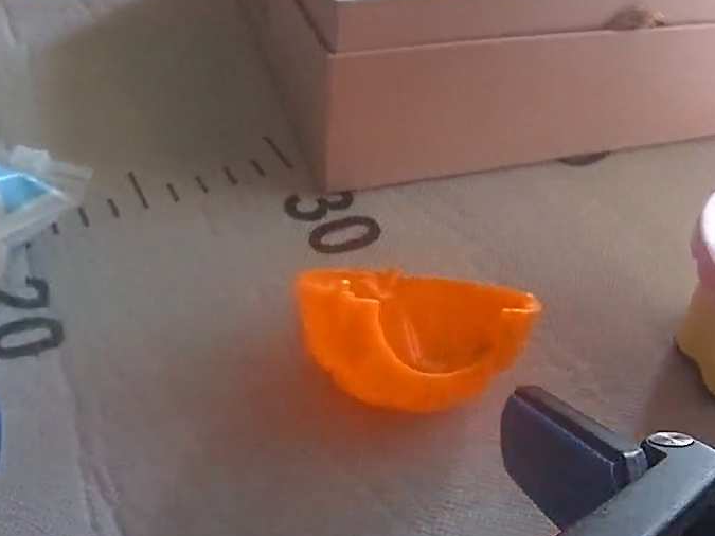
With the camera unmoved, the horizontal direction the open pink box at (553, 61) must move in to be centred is left.
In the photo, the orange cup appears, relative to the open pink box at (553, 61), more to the left.
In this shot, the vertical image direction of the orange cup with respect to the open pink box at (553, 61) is down.
